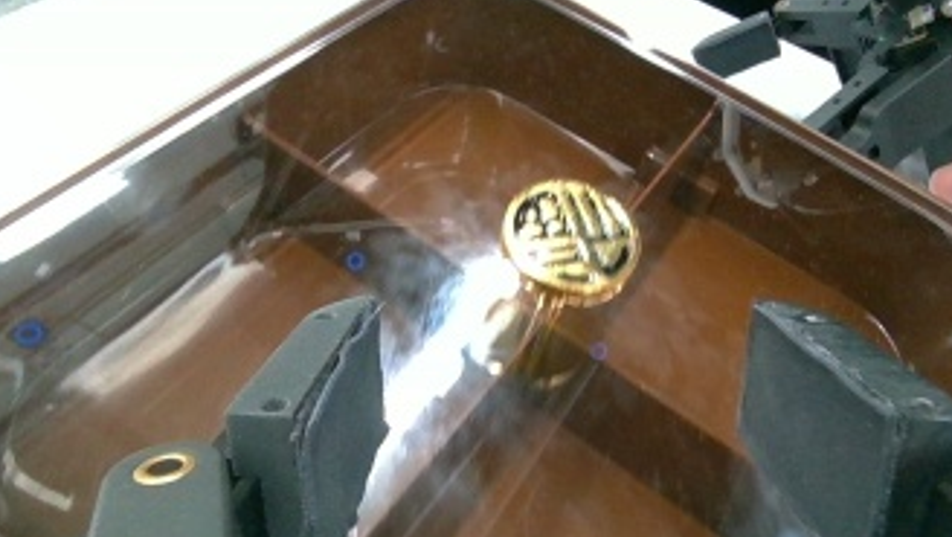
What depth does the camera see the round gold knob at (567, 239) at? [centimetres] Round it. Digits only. 15
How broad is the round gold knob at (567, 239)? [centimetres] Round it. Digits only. 3
